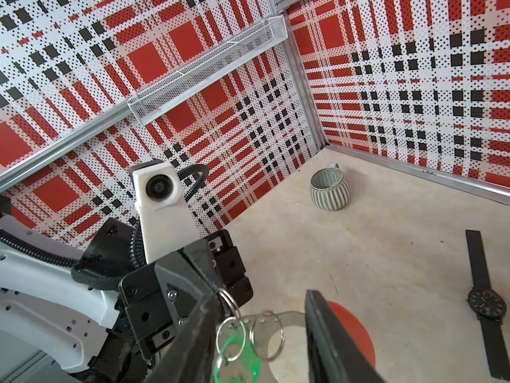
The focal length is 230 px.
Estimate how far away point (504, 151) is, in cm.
45.6
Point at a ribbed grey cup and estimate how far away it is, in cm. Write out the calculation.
Location: (333, 199)
Opposite edges: (320, 170), (339, 208)
Size in the image = √((339 − 320)² + (208 − 170)²) = 42 px
Physical size ≈ 10.8 cm
Depth = focal length × physical size / size in the image = 230 × 10.8 / 42 = 59.1 cm
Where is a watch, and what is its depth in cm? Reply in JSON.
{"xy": [485, 301], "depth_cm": 34.0}
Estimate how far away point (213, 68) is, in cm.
63.9
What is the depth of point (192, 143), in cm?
71.2
